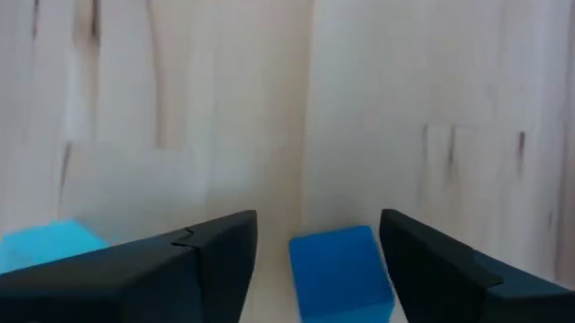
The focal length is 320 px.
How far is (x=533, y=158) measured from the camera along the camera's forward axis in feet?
0.386

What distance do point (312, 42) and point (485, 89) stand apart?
6.7cm

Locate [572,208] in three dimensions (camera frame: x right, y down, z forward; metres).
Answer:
(0.107, 0.018, 0.117)

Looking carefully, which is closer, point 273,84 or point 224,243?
point 224,243

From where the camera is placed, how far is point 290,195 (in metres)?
0.116

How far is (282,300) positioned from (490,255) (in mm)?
79

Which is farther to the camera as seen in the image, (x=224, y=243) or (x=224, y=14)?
(x=224, y=14)

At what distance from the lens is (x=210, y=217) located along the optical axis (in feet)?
0.378

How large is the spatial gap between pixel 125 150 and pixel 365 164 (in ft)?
0.287

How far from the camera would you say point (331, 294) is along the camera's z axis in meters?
0.100

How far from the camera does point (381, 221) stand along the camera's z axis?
102 millimetres

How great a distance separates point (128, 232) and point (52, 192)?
0.031m

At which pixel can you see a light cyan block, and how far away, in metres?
[39, 247], 0.089 metres

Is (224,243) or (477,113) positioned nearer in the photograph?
(224,243)

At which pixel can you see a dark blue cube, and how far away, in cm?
(340, 280), 10.2 cm

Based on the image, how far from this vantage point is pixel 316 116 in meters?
0.117

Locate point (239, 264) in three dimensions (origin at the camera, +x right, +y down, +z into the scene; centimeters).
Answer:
(-1.3, 2.7, 8.3)

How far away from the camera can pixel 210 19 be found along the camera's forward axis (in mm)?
117

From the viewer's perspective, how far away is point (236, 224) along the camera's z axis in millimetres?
90
